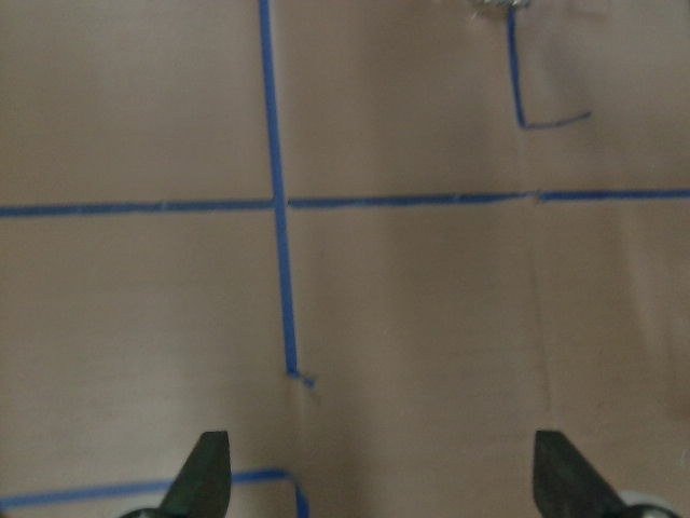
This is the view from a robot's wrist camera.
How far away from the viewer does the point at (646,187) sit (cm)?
50.8 centimeters.
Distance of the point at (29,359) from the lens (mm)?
406 millimeters.
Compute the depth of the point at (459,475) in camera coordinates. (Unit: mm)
447 millimeters.
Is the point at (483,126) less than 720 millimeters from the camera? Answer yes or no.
Yes.
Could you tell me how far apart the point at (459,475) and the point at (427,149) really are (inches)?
11.9 inches.
